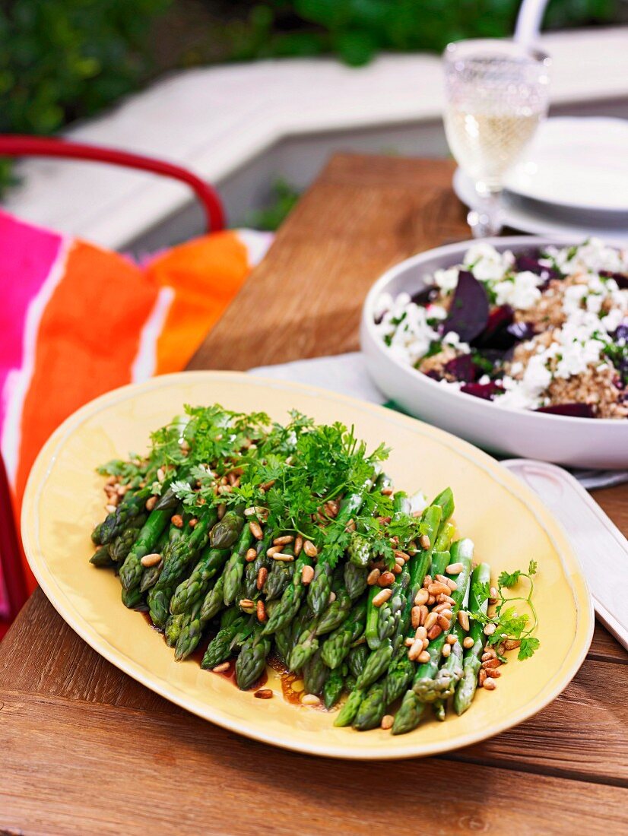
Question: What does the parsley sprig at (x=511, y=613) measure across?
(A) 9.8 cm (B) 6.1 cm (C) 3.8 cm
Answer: (C) 3.8 cm

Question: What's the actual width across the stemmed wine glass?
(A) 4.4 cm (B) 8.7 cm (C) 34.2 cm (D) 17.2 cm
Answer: (B) 8.7 cm

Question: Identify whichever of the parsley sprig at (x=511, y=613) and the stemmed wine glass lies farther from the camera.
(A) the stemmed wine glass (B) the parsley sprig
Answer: (A) the stemmed wine glass

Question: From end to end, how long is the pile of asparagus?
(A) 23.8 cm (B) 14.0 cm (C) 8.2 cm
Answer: (A) 23.8 cm

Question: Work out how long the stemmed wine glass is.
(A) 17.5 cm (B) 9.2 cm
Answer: (A) 17.5 cm

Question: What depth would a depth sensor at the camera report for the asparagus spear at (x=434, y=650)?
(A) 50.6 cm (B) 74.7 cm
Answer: (B) 74.7 cm

